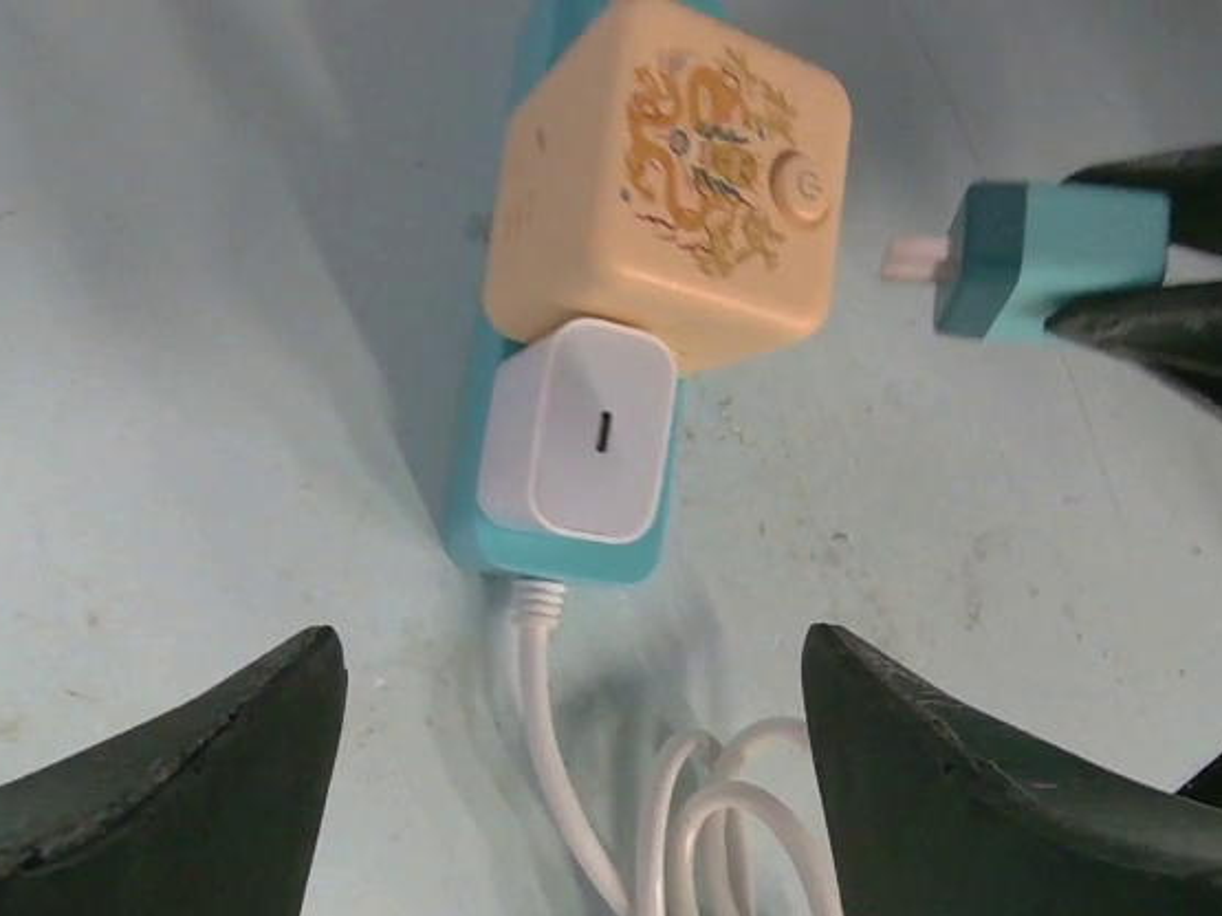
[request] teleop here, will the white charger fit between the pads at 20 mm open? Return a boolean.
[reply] false
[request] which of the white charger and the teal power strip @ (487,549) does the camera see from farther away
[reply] teal power strip
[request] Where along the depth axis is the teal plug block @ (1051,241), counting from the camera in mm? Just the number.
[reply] 214
